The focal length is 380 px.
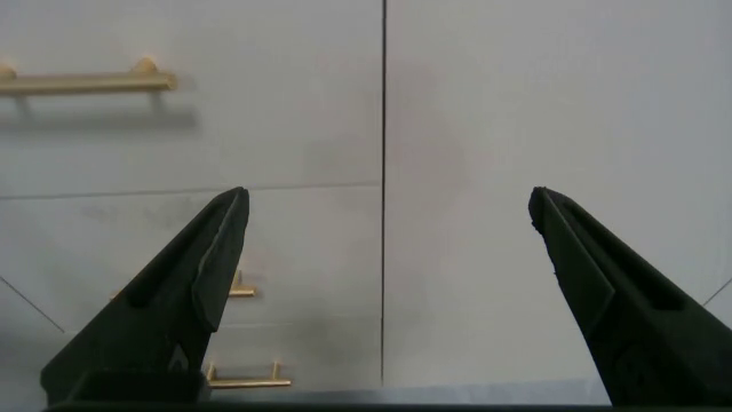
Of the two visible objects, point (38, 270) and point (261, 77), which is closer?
point (261, 77)

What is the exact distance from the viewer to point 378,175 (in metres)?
0.311

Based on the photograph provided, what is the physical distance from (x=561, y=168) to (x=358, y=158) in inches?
6.89

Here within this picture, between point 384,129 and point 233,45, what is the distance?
116 mm

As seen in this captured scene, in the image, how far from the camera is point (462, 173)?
12.48 inches

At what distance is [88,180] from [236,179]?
11.4 centimetres

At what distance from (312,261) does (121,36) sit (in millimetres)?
250

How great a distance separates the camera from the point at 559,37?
237 mm

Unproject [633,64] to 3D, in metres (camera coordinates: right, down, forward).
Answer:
(0.182, -0.095, 0.254)

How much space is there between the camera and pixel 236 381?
591 millimetres

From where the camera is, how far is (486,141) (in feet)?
0.962

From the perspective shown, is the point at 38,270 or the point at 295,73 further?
the point at 38,270

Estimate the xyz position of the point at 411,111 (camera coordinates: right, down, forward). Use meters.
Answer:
(0.033, -0.066, 0.270)

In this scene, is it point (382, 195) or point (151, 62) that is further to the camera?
point (382, 195)

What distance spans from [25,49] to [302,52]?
0.532 feet

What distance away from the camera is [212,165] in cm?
29.0

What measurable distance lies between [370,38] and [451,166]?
126 mm

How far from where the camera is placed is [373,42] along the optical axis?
0.233 metres

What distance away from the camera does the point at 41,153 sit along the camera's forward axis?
271 mm

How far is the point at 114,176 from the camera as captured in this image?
0.291 metres

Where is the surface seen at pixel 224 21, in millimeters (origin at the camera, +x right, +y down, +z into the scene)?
(-82, -106, 217)
